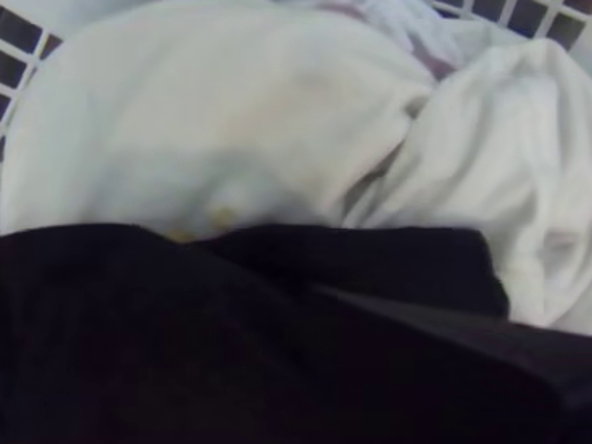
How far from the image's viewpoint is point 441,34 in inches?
10.14

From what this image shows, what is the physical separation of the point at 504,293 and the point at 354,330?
0.306ft

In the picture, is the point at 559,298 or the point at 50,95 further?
the point at 50,95

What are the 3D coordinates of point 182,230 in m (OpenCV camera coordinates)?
(-0.040, 0.003, 0.193)

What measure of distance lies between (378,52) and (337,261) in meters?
0.071

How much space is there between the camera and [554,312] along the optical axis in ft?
0.614

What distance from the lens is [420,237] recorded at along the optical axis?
0.170 m

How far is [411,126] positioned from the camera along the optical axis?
0.582 feet

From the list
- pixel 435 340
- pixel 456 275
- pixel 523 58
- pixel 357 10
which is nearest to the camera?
pixel 435 340

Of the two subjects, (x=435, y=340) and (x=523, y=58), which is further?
(x=523, y=58)

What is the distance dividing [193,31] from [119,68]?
3.3 centimetres

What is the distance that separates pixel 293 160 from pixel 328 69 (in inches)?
1.23

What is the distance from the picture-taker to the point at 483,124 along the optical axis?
0.583 feet

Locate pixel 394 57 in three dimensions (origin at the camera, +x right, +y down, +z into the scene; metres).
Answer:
(0.036, -0.055, 0.185)

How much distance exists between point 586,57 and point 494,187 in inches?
5.17

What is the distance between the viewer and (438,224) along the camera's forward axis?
0.575 ft

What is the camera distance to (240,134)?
0.179 m

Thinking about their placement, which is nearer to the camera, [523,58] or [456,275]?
[456,275]

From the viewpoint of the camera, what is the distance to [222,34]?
17.9 centimetres

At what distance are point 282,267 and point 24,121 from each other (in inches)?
5.36

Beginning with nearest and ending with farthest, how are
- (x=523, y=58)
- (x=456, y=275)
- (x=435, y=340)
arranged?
1. (x=435, y=340)
2. (x=456, y=275)
3. (x=523, y=58)

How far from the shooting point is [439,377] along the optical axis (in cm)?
7.5

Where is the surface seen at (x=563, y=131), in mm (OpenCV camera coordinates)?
(100, -29, 185)
